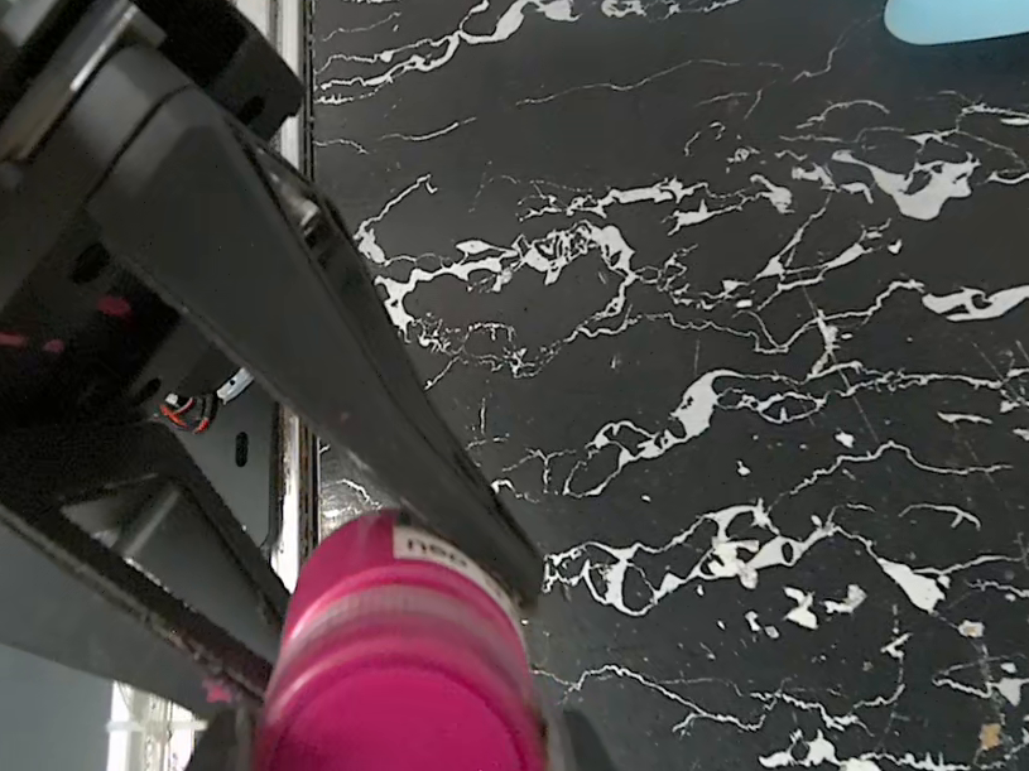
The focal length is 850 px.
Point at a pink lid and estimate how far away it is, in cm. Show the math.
Position in the image: (404, 740)
Endpoints: (261, 729), (538, 729)
Size in the image = 538 - 261 = 277 px
Physical size: about 2.8 cm
Distance from the camera = focal length * physical size / size in the image = 850 * 2.8 / 277 = 8.6 cm
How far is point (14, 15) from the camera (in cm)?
10.9
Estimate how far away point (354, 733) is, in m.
0.085
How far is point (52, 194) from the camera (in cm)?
10.4
